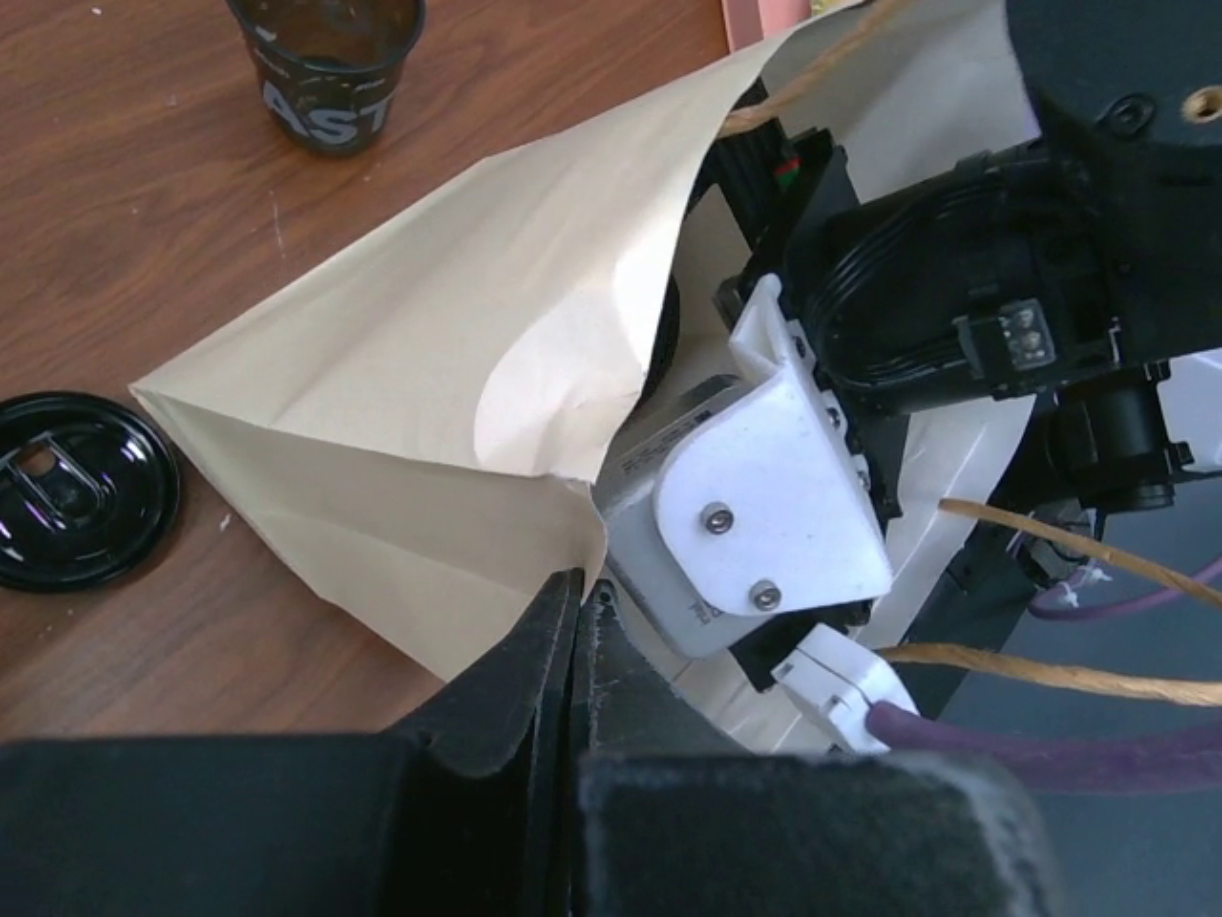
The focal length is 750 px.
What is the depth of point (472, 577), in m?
0.188
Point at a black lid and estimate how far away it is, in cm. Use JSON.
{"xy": [86, 469], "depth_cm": 34.0}
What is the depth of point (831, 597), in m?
0.135
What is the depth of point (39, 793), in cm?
3.2
